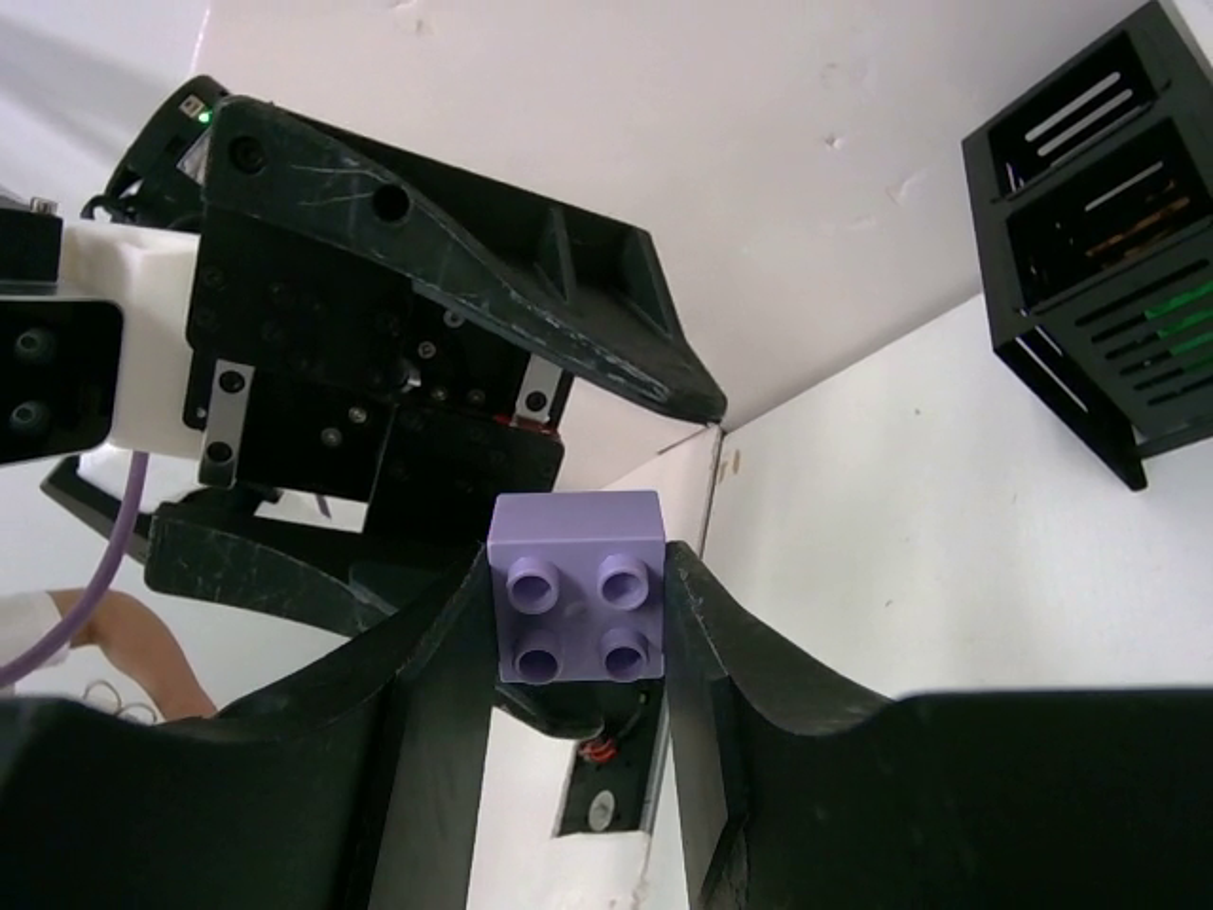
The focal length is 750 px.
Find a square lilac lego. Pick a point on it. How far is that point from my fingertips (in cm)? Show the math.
Where the fingertips would meet: at (584, 557), depth ≈ 14.9 cm
Square lilac lego: at (575, 558), depth ≈ 13.2 cm
Forward = object depth - fingertip depth = 13.2 - 14.9 = -1.7 cm
Right of the fingertips ≈ -0.1 cm
Down from the fingertips ≈ -0.2 cm
Total distance = sqrt(forward^2 + right^2 + down^2) = sqrt((-1.7)^2 + (-0.1)^2 + (-0.2)^2) = 1.7 cm
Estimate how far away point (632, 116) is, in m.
0.529
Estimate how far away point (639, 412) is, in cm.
78.9
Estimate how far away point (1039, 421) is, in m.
0.454
